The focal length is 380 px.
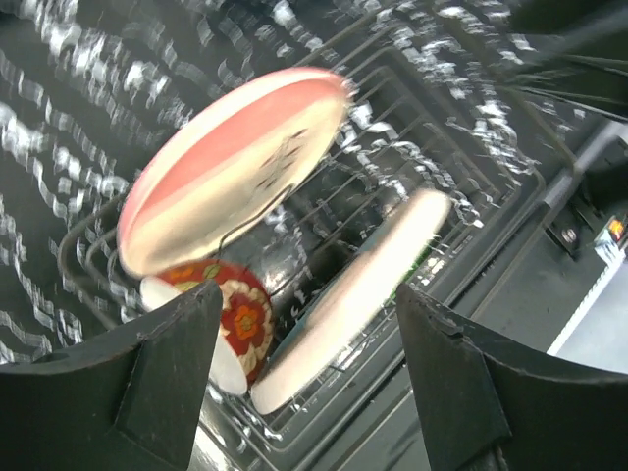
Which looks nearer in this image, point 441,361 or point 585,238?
point 441,361

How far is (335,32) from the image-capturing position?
0.473 m

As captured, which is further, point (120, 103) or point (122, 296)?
point (120, 103)

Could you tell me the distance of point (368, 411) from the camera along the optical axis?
39.2 cm

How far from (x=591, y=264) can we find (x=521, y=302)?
0.122 metres

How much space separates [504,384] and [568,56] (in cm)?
21.3

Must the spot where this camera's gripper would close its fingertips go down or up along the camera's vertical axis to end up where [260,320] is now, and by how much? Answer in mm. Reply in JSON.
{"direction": "down", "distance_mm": 39}

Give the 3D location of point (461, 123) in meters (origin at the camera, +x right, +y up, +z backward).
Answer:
(0.188, 0.149, -0.490)

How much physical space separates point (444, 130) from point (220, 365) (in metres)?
0.385

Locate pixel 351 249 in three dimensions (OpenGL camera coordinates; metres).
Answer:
(0.040, -0.012, -0.423)

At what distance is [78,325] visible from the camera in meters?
0.349

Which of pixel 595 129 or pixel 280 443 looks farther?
pixel 595 129

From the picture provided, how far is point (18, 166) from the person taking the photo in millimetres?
363

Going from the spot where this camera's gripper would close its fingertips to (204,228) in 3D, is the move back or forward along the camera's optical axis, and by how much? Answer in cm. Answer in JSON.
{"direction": "forward", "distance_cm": 16.0}

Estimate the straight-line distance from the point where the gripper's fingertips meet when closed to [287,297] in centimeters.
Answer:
25.3

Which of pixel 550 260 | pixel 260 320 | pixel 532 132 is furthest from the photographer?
pixel 532 132

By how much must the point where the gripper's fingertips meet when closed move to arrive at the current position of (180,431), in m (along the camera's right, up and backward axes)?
(-0.034, -0.032, 0.048)

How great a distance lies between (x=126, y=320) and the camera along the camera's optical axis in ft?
1.177

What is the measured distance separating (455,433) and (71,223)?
389mm

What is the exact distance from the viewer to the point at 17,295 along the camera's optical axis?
342mm

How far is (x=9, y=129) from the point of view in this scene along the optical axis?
36.8 cm

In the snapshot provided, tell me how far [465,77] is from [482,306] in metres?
0.301

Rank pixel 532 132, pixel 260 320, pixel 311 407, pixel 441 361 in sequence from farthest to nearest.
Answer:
1. pixel 532 132
2. pixel 311 407
3. pixel 260 320
4. pixel 441 361

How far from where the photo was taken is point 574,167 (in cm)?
51.5

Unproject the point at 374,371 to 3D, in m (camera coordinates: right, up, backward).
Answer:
(0.062, -0.140, -0.403)

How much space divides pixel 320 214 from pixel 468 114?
0.247 meters

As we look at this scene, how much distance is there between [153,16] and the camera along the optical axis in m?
0.425
